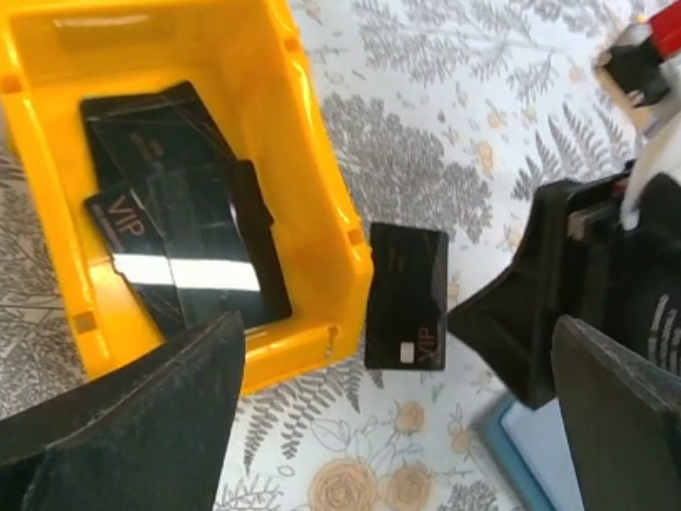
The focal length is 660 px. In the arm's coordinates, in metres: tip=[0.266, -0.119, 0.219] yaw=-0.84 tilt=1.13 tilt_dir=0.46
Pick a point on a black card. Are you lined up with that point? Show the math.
Black card: pixel (408, 296)
Where the gripper would land if lowered straight down: (192, 352)
Offset right in the picture ≈ 0.121 m
Offset up in the picture ≈ 0.036 m
Picture right, in the arm's axes = (cos(yaw), sin(yaw)) = (cos(-0.84), sin(-0.84)) = (0.667, -0.745)
Picture up, in the arm's axes = (-sin(yaw), cos(yaw)) = (0.745, 0.667)
Move = offset right · picture right + offset up · picture up = 0.121 · (0.667, -0.745) + 0.036 · (0.745, 0.667) = (0.108, -0.066) m
New position = tip + move = (0.266, -0.119) + (0.108, -0.066) = (0.374, -0.185) m
Distance to move = √(0.108² + (-0.066)²) = 0.127 m
Lined up (within 0.02 m)? 0.127 ≥ 0.02, so no
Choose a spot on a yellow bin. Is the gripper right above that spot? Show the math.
Yellow bin: pixel (62, 45)
Where the gripper would land if lowered straight down: (192, 352)
Offset right in the picture ≈ -0.073 m
Offset up in the picture ≈ 0.123 m
Picture right, in the arm's axes = (cos(yaw), sin(yaw)) = (cos(-0.84), sin(-0.84)) = (0.667, -0.745)
Picture up, in the arm's axes = (-sin(yaw), cos(yaw)) = (0.745, 0.667)
Move = offset right · picture right + offset up · picture up = -0.073 · (0.667, -0.745) + 0.123 · (0.745, 0.667) = (0.043, 0.136) m
New position = tip + move = (0.266, -0.119) + (0.043, 0.136) = (0.309, 0.017) m
Distance to move = √(0.043² + 0.136²) = 0.143 m
Lined up (within 0.02 m)? 0.143 ≥ 0.02, so no
